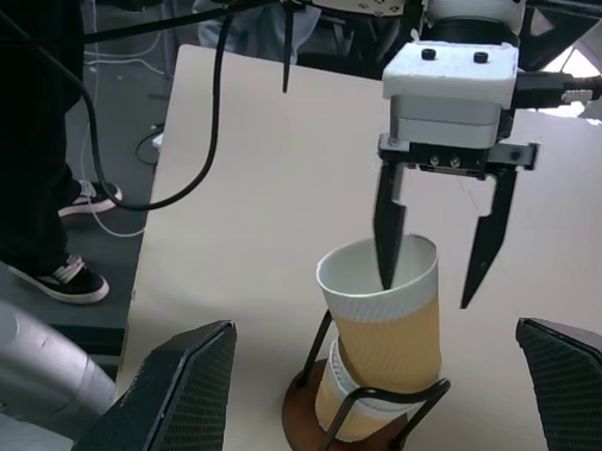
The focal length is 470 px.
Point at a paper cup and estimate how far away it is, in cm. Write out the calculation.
Pixel: (387, 327)
Opposite edges: (333, 316), (438, 312)
Span in pixels = √((438 - 333)² + (316 - 312)²) = 105 px
True span ≈ 5.9 cm
Depth = focal length × true span / span in pixels = 470 × 5.9 / 105 = 26.4 cm
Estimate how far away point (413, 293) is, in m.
0.245
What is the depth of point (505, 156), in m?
0.226
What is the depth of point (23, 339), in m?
0.449
